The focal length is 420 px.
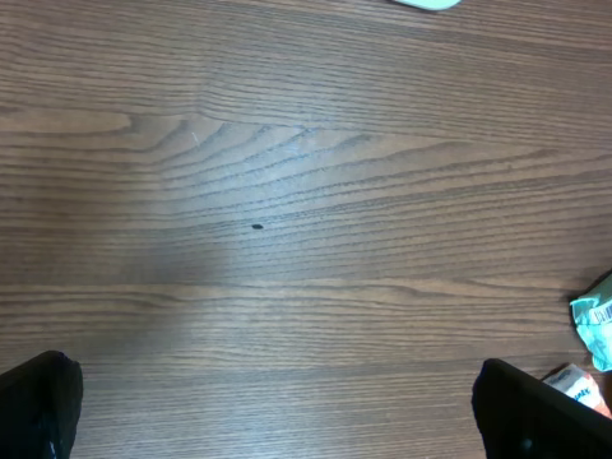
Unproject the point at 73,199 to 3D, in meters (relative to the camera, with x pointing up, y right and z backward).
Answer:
(0.021, -0.164, -0.278)

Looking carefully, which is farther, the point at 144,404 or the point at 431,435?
the point at 431,435

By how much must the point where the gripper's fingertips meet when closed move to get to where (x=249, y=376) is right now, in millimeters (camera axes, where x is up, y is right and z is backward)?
(-82, -37, -228)

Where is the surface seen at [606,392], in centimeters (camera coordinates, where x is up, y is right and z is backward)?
(-16.3, 29.9, -43.3)

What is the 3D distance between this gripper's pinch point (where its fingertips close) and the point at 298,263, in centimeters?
23.6

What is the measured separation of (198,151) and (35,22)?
0.138m

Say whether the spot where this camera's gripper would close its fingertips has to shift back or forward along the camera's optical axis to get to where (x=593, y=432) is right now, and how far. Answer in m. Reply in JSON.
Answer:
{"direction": "back", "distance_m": 0.029}

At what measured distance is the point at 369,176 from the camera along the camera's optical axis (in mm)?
345

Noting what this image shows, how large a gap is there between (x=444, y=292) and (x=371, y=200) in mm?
107

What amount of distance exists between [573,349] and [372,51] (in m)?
0.342

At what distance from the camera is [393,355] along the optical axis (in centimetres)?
36.1

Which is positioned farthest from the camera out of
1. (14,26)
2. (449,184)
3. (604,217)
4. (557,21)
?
(604,217)

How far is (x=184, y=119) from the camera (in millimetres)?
299

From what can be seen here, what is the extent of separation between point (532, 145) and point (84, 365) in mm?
419

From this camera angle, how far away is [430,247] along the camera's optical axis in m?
0.366

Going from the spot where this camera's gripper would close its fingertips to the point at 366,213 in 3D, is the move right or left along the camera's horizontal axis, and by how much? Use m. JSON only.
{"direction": "right", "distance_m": 0.057}

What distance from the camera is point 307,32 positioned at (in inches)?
12.76

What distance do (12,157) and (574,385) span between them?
501 millimetres

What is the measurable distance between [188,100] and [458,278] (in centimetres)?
27.2

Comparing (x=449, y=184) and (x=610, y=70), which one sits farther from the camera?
(x=610, y=70)

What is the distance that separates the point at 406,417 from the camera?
1.205 feet

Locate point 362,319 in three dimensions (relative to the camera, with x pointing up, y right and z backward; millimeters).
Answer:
(-75, 47, -350)

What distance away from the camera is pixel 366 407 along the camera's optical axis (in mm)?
355

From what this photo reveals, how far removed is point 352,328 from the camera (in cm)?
34.8

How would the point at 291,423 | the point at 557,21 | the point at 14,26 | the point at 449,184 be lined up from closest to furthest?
the point at 14,26 → the point at 291,423 → the point at 449,184 → the point at 557,21

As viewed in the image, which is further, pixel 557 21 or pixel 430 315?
pixel 557 21

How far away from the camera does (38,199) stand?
0.272m
